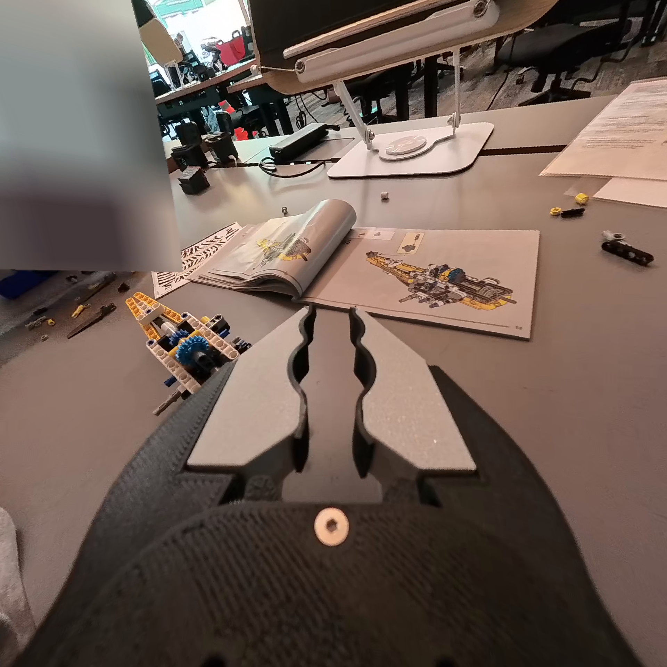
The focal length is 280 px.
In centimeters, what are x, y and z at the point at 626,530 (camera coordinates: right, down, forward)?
(12.5, 8.4, 12.0)

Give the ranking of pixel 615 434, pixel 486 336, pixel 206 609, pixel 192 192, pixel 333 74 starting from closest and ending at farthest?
pixel 206 609 < pixel 615 434 < pixel 486 336 < pixel 333 74 < pixel 192 192

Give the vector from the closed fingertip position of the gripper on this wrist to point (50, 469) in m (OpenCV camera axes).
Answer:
(-0.224, 0.122, 0.069)

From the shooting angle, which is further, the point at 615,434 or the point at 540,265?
the point at 540,265

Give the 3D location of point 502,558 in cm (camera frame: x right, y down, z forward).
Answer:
(2.8, 3.7, 4.6)

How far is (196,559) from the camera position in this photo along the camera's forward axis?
0.046m

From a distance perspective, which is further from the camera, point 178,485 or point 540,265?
point 540,265

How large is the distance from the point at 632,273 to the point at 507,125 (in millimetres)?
344

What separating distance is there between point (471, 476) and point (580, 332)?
179 mm

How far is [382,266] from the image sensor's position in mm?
274

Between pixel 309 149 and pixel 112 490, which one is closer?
pixel 112 490

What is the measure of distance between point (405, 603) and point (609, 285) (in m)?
0.253

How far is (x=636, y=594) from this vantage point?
0.108 meters

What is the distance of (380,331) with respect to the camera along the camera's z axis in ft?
0.366

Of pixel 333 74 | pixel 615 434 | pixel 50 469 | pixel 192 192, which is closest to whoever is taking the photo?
pixel 615 434

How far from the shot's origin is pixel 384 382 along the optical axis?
0.087m

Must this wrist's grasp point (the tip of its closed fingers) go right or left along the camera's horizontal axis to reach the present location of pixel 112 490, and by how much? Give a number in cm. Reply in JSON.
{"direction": "left", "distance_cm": 4.6}

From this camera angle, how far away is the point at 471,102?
2572mm

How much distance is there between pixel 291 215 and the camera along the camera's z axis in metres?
0.405

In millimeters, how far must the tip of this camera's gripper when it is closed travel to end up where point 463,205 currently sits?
249

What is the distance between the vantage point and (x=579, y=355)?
0.565 feet

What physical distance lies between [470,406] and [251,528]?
62 mm

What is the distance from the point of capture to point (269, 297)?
0.294 m

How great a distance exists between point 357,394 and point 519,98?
10.750ft

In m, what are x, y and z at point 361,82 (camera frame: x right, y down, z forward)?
(0.187, -1.675, 1.867)

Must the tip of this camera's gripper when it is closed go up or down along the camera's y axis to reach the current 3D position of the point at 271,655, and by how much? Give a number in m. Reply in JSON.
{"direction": "down", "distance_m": 0.057}
